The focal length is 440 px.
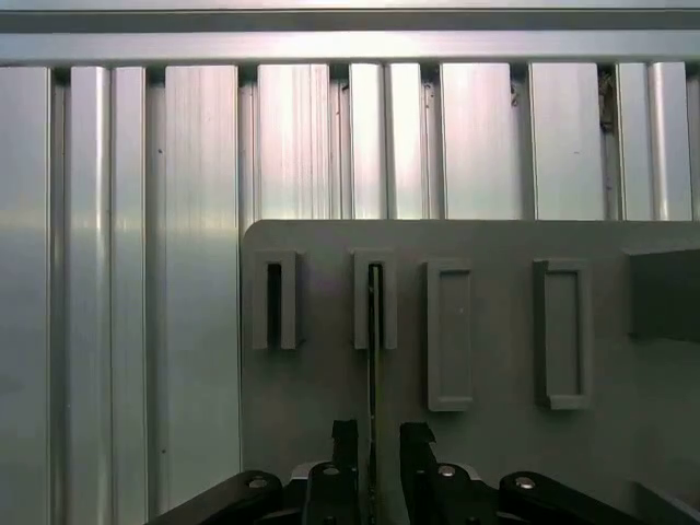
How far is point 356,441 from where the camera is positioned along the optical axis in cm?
13.1

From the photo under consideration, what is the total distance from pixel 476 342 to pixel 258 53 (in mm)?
153

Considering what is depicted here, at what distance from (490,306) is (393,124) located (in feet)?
0.288

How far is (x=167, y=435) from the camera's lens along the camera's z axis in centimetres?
18.0

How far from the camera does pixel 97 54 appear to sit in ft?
0.601

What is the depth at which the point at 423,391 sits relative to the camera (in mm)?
174

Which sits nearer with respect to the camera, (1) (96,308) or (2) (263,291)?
(2) (263,291)

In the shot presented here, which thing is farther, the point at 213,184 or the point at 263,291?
the point at 213,184

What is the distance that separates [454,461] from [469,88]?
6.22 inches

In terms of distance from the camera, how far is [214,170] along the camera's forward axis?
18.5 centimetres

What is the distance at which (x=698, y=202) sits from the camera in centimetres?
19.1

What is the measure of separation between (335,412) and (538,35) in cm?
18.5

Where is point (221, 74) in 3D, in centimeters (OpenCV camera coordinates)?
(-5.5, -8.4, 18.6)

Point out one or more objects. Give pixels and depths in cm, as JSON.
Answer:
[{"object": "grey holder plate", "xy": [498, 328], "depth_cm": 17.6}]

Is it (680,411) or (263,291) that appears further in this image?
(680,411)

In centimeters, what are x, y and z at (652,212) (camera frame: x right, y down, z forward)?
(13.4, -2.5, 18.9)

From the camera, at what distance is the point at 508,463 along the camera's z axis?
17.5 centimetres

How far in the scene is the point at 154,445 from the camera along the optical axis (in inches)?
7.09
